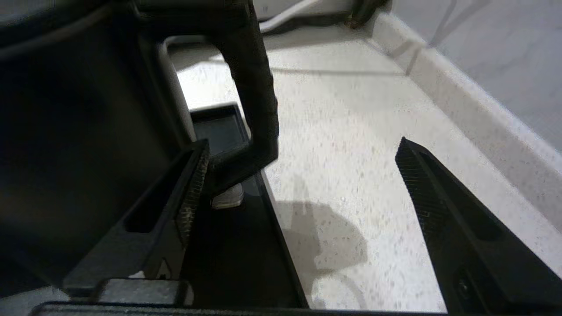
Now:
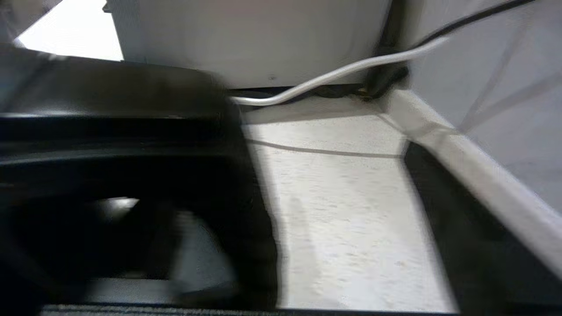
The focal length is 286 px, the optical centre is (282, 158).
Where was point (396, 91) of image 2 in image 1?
[379, 15]
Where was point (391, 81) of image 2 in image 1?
[376, 6]
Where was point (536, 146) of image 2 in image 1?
[486, 48]
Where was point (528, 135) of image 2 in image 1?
[480, 39]
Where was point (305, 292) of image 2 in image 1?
[298, 167]
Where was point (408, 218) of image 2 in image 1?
[382, 118]
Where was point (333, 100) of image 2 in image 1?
[322, 28]
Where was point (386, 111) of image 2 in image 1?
[371, 35]
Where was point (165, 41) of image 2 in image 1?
out of view
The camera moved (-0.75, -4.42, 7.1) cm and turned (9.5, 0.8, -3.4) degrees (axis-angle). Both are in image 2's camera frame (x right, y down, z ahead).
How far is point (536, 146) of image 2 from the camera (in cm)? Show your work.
In image 1: (486, 48)
Lens distortion: small
With the camera's turn undone = (486, 48) rotated by (-9.5, -0.8, 3.4) degrees = (476, 112)
Shift in x = 476 - 536 = -60 px
Pixels from centre = 476 - 282 = 194 px
Depth = (focal length * move right - pixels from centre * move ahead) / shift = (286 * (-0.75) - 194 * 7.1) / (-60) = (-214.5 - 1377.4) / (-60) = -1591.9 / (-60) = 26.5 cm
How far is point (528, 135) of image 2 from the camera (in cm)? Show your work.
In image 1: (480, 39)
Lens distortion: small
With the camera's turn undone = (480, 39) rotated by (-9.5, -0.8, 3.4) degrees = (470, 103)
Shift in x = 470 - 528 = -58 px
Pixels from centre = 470 - 282 = 188 px
Depth = (focal length * move right - pixels from centre * move ahead) / shift = (286 * (-0.75) - 188 * 7.1) / (-58) = (-214.5 - 1334.8) / (-58) = -1549.3 / (-58) = 26.7 cm
